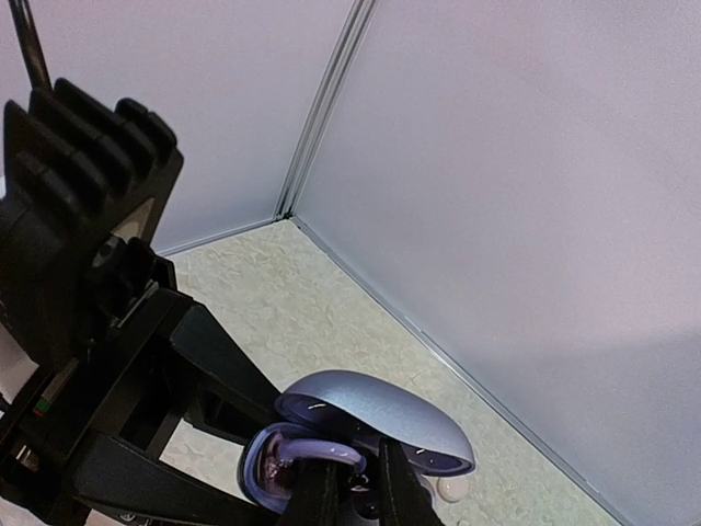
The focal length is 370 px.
the point at <559, 246> camera distance (centimetres)	52
which nearer the point at <209, 82> vs the point at <386, 501>	point at <386, 501>
camera range to the point at <393, 354> (centimetres)	64
viewer distance to the point at <459, 178> (centimetres)	59
sensor-to-point at <584, 16> distance (centimetres)	38
estimated depth of the point at <275, 372> (centimetres)	52
